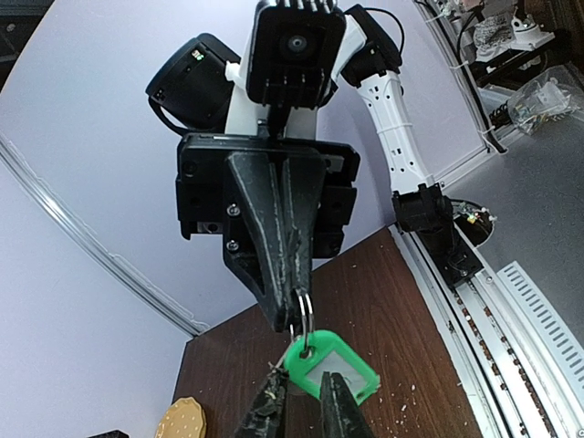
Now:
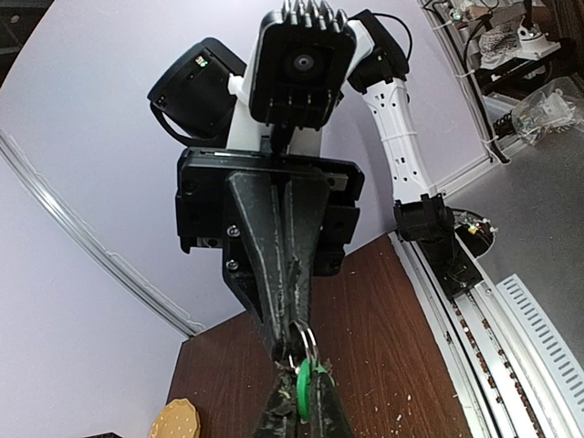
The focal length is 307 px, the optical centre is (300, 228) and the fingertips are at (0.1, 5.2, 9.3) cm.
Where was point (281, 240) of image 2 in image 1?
[280, 212]
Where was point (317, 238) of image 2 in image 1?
[315, 212]
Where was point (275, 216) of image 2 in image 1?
[273, 191]
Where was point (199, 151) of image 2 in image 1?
[198, 136]
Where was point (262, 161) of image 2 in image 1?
[259, 143]
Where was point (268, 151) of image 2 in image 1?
[266, 135]
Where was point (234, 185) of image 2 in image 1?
[234, 163]
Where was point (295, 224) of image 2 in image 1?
[293, 198]
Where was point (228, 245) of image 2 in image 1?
[228, 225]
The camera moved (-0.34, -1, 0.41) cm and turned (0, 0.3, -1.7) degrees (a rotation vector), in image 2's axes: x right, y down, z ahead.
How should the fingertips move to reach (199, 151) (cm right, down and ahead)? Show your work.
In image 1: (198, 136)
Lens distortion: too large to triangulate
Estimated depth ≈ 14.2 cm
Right of the camera ≈ -5.0 cm
Down from the camera ≈ -3.7 cm
Offset = (right, down, depth) − fingertips = (-5.0, -3.7, 14.2) − (0.1, 5.2, 9.3) = (-5.1, -8.9, 4.9) cm
Between the fingers? no
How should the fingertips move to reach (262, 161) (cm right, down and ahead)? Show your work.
In image 1: (259, 143)
Lens distortion: too large to triangulate
Estimated depth ≈ 14.5 cm
Right of the camera = (x − centre x) × depth ÷ focal length = (262 − 300) × 14.5 ÷ 307 = -1.8 cm
Down from the camera = (y − centre y) × depth ÷ focal length = (161 − 228) × 14.5 ÷ 307 = -3.2 cm
Offset = (right, down, depth) − fingertips = (-1.8, -3.2, 14.5) − (0.1, 5.2, 9.3) = (-1.9, -8.4, 5.2) cm
Between the fingers? no
